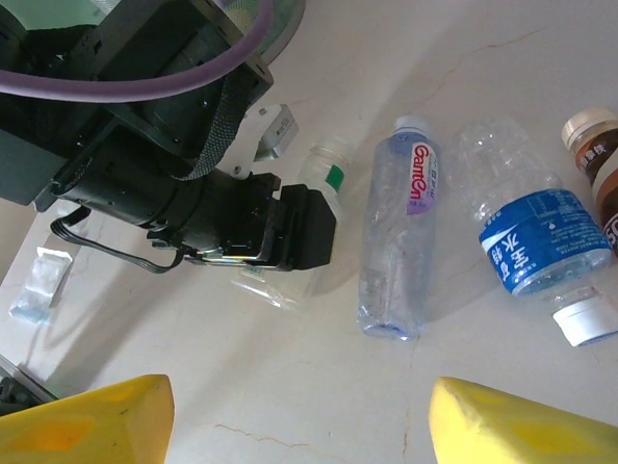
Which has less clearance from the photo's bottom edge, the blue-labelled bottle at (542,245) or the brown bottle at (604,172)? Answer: the blue-labelled bottle
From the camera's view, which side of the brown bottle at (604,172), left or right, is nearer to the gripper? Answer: left
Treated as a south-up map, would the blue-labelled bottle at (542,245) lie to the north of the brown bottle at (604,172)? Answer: yes
